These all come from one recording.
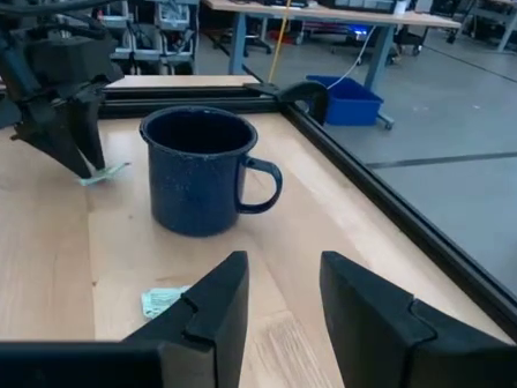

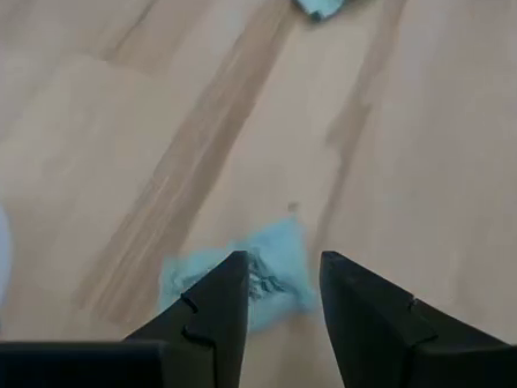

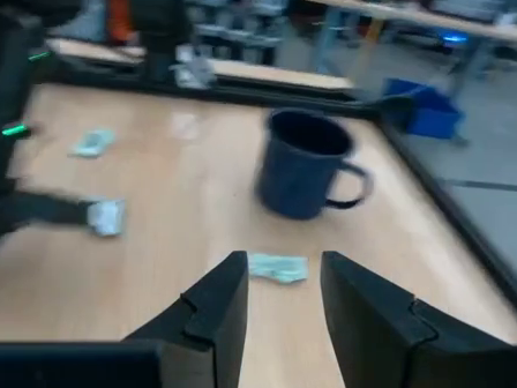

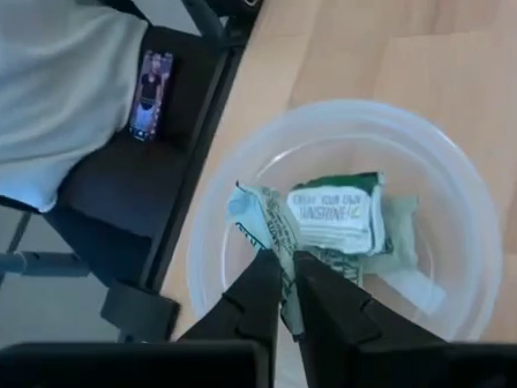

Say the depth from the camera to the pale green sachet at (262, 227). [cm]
11 cm
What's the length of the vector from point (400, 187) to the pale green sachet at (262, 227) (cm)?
9 cm
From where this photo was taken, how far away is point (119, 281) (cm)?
24 cm
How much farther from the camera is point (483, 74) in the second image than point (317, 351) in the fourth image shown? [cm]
10 cm
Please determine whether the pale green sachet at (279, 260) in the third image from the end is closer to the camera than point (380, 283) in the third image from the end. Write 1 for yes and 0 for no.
0
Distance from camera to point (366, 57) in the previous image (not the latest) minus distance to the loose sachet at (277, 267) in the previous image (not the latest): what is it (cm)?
326 cm
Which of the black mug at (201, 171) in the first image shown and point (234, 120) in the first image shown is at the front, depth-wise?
the black mug at (201, 171) in the first image shown
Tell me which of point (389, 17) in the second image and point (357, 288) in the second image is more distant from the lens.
point (389, 17) in the second image
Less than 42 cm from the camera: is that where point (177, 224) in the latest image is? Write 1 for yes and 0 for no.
1
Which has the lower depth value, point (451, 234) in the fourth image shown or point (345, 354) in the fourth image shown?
point (345, 354) in the fourth image shown
